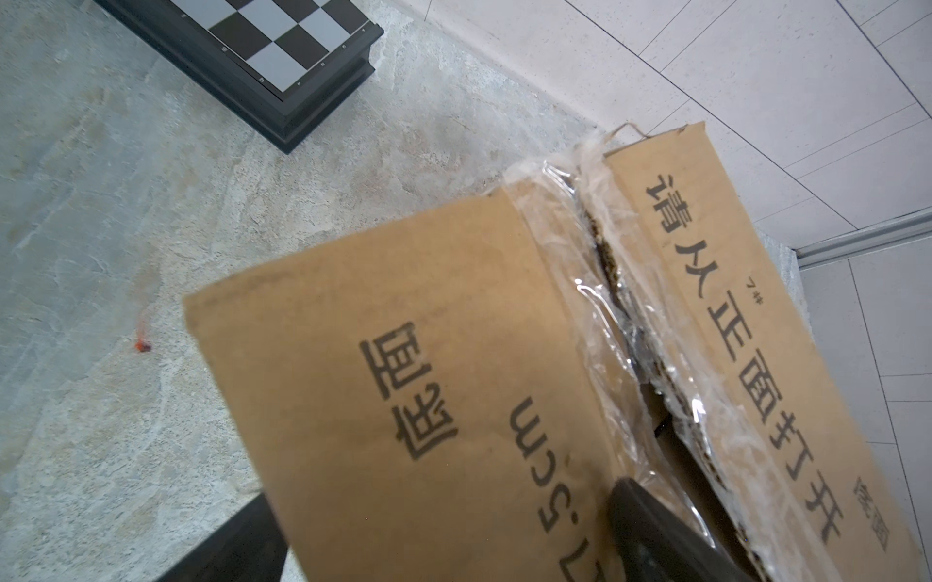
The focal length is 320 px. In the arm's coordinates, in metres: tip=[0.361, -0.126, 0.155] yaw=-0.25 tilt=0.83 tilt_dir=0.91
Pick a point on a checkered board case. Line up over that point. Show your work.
Checkered board case: at (283, 39)
Spot straight below the gripper: (361, 447)
Offset right in the image ≈ -0.080 m
Offset up in the image ≈ 0.264 m
Image right, in the arm's axes = (cos(yaw), sin(yaw)) = (cos(-0.25), sin(-0.25)) = (0.969, -0.247)
Image up, in the arm's axes = (-sin(yaw), cos(yaw)) = (0.247, 0.969)
Move = offset right × image right + offset up × image up = -0.080 × (0.969, -0.247) + 0.264 × (0.247, 0.969) = (-0.012, 0.276) m
Goal = tip + move = (0.361, -0.126) + (-0.012, 0.276) = (0.349, 0.150) m
Distance to move = √((-0.012)² + 0.276²) = 0.276 m
Already lined up (within 0.02 m)? 0.276 ≥ 0.02, so no
